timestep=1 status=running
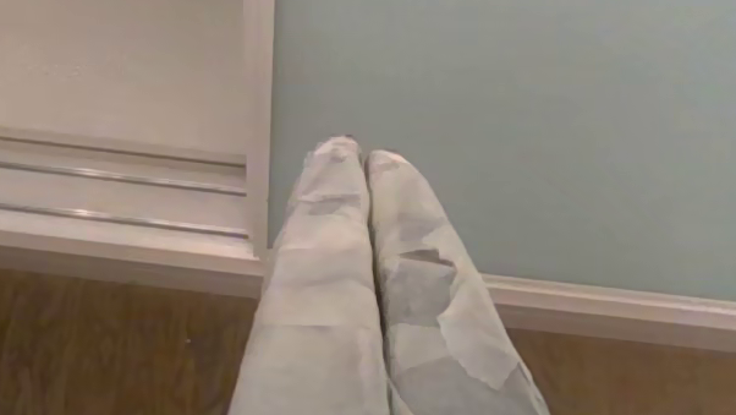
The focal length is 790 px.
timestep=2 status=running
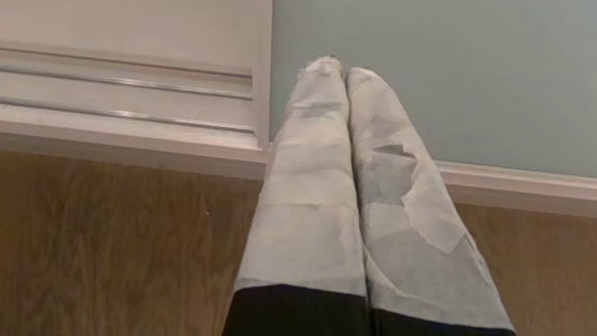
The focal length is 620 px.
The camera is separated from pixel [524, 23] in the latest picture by 17.4 inches.
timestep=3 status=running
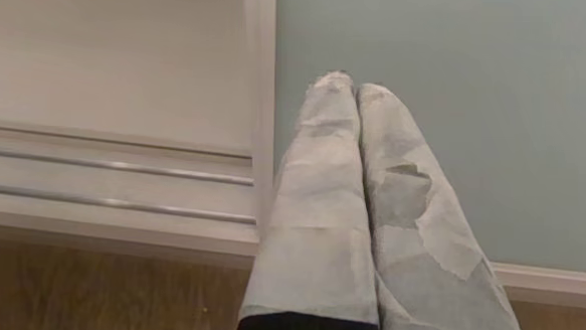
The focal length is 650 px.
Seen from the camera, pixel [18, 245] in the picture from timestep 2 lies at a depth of 27.8 inches.
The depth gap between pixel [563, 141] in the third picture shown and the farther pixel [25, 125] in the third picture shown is 11.3 inches.
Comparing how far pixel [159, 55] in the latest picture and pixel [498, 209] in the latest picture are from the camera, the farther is pixel [159, 55] in the latest picture.
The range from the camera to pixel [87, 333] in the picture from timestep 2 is 26.8 inches.
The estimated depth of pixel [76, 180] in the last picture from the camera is 26.7 inches.
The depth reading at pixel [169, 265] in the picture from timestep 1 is 27.5 inches.
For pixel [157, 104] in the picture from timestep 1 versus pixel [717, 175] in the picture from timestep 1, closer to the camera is pixel [717, 175] in the picture from timestep 1.
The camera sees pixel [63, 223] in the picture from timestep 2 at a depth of 28.3 inches.
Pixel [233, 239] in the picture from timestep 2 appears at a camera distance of 28.5 inches.
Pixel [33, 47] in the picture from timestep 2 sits 28.1 inches from the camera.
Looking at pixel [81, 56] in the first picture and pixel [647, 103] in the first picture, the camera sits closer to pixel [647, 103] in the first picture.
